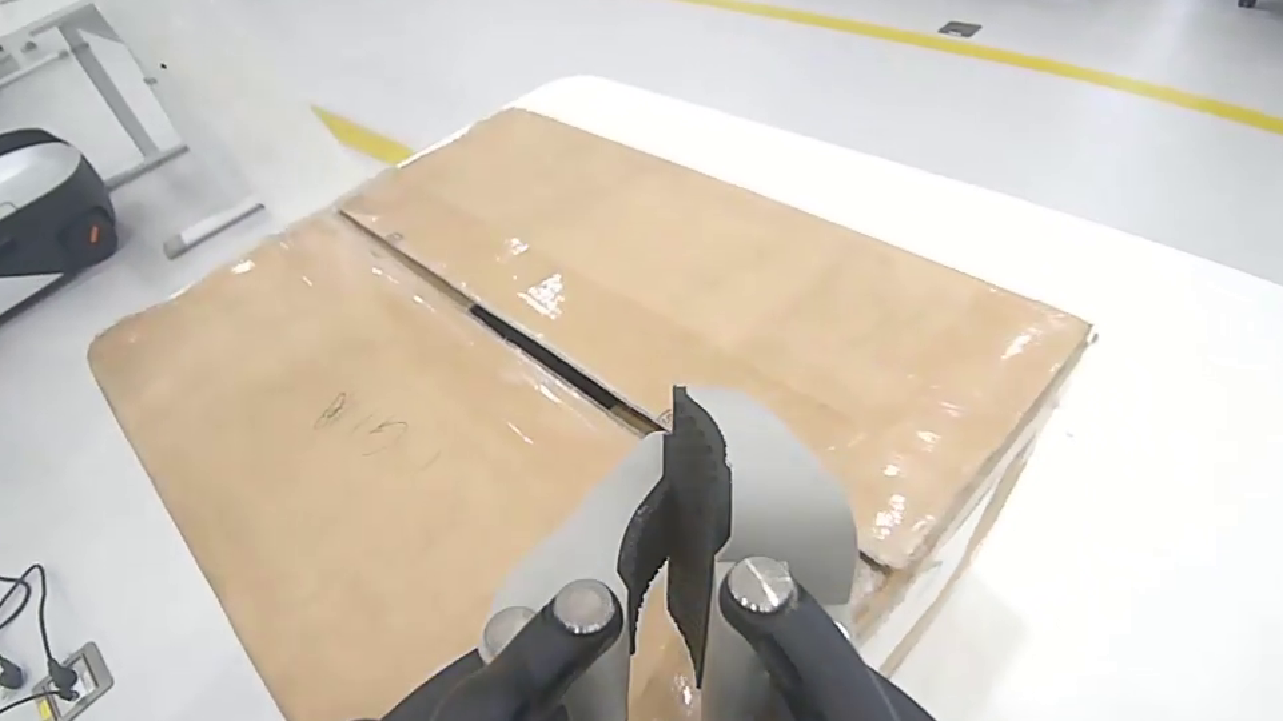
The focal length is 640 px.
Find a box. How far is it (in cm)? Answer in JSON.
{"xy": [481, 331], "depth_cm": 23.5}
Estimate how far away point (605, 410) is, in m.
0.20
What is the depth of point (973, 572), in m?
0.32
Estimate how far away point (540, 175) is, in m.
0.29
